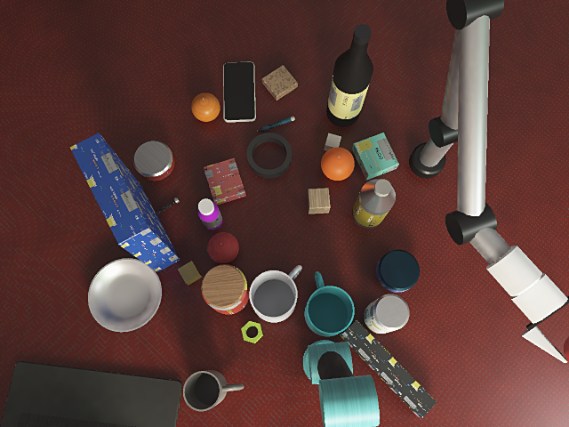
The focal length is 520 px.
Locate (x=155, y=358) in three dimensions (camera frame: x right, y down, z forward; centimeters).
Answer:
(-25.9, 29.1, 103.7)

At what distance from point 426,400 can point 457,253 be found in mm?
311

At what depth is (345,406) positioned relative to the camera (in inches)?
26.09

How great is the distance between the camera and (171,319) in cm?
105.8

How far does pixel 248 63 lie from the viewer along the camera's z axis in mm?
1212

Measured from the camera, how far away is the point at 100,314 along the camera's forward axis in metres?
1.042

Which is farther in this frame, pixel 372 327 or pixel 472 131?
pixel 372 327

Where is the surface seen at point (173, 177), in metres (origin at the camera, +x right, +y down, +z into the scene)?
(-0.244, -0.079, 1.143)

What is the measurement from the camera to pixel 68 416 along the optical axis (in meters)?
0.995

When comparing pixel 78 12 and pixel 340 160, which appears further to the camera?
pixel 78 12

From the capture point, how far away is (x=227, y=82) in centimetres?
119.8

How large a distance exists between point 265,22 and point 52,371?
90.4 cm

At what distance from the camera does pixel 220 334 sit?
3.448ft

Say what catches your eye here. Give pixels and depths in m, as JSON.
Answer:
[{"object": "mug", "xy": [206, 390], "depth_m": 1.017}, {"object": "box", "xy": [388, 369], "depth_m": 0.996}]

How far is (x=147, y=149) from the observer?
3.684ft

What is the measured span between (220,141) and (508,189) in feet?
2.115

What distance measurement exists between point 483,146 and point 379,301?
0.330 meters
